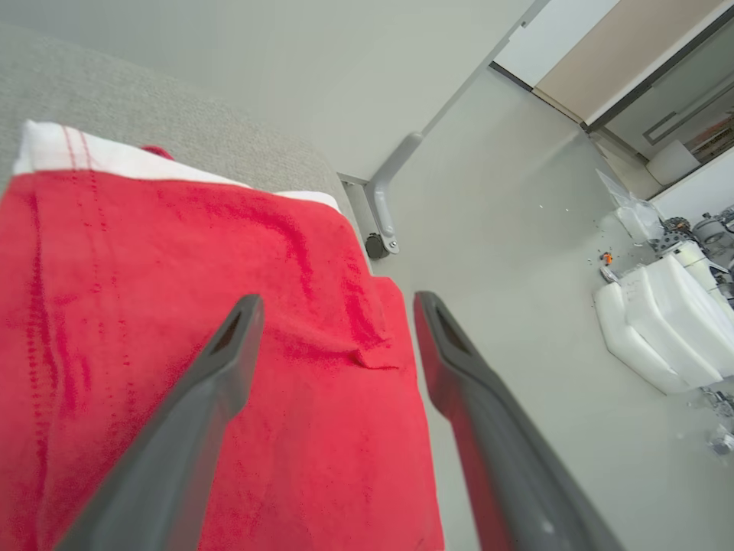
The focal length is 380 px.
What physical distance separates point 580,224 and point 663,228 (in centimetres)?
130.2

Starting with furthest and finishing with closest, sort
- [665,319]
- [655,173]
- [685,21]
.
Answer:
[655,173] → [685,21] → [665,319]

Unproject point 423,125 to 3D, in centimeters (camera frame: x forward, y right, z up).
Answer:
(84.3, 12.3, 32.7)

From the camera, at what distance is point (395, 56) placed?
67.6 centimetres

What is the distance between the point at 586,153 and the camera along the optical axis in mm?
3240

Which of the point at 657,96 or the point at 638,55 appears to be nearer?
the point at 638,55

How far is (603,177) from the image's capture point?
3.066 m

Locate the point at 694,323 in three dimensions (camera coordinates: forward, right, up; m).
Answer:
(1.322, 1.069, -0.157)

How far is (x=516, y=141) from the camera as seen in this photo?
234.2cm

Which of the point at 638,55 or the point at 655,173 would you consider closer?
the point at 638,55

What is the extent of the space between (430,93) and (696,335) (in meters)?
1.249

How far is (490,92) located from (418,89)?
89.18 inches

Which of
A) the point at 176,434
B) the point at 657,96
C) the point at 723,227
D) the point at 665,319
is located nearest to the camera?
the point at 176,434

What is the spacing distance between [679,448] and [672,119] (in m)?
3.769

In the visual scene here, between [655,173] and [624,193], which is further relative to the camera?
[655,173]

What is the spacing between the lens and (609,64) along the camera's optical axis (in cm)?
329.9

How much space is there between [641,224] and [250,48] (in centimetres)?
300.0

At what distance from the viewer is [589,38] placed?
10.084 feet

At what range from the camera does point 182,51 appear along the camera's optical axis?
0.546m

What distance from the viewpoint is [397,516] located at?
19.0cm

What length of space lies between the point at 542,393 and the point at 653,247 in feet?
7.145

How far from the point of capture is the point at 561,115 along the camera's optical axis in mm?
3550

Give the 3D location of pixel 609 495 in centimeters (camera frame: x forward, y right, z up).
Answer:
(104.7, 64.0, -58.2)
